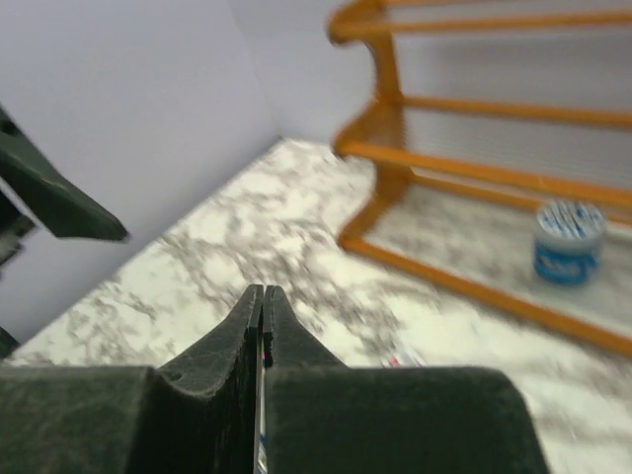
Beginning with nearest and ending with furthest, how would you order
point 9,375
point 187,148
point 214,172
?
point 9,375 < point 187,148 < point 214,172

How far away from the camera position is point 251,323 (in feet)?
0.34

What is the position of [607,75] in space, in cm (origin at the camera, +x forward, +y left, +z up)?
(47.8, -30.9, 17.2)

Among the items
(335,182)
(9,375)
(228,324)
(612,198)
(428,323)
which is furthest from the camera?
(335,182)

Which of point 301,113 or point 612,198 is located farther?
point 301,113

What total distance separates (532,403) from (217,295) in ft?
1.42

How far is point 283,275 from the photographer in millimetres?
647

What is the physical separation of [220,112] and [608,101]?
66.2 cm

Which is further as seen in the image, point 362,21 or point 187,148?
point 187,148

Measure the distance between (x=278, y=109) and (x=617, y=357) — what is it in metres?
0.75

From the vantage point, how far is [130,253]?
0.83 m

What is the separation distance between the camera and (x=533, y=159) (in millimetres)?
560

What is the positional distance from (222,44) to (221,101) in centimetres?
10.8

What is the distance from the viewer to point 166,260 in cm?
75.6

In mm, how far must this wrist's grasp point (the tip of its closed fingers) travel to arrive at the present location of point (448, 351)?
391

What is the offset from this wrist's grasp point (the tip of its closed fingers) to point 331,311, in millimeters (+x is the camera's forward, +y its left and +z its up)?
(423, -36, -79)

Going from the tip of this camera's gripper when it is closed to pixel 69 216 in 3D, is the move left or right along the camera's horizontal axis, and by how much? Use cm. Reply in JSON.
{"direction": "left", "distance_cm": 10.4}

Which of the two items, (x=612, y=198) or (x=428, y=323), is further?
(x=428, y=323)

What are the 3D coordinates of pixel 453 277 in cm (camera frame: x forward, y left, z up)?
(53.0, -16.5, -5.0)

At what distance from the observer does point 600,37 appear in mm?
462

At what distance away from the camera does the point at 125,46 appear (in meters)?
0.71

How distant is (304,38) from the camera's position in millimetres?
753

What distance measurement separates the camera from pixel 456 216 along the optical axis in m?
0.64

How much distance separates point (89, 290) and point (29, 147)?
67.3cm

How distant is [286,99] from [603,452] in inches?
30.19

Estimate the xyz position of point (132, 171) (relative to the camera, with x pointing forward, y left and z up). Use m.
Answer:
(0.785, 0.347, 0.124)

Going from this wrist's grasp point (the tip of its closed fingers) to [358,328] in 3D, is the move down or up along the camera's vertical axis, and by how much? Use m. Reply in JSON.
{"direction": "down", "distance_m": 0.094}
